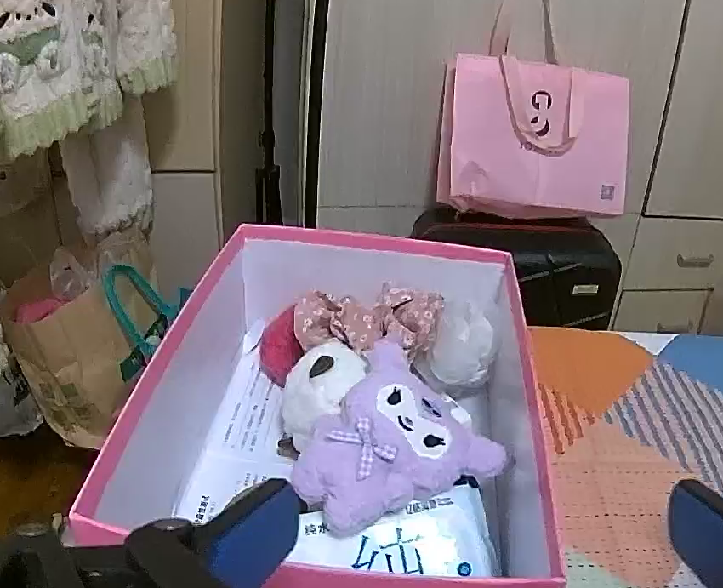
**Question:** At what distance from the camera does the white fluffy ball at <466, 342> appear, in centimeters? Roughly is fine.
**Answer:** The white fluffy ball at <466, 342> sits about 42 centimeters away.

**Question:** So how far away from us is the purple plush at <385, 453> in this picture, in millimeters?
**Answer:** That's 318 millimeters.

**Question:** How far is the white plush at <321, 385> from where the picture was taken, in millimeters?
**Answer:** The depth is 378 millimeters.

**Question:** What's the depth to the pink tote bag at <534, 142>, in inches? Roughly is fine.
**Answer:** About 40 inches.

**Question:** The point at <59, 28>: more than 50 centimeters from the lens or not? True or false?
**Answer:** true

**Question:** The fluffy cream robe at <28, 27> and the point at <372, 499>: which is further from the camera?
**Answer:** The fluffy cream robe at <28, 27> is the farther one.

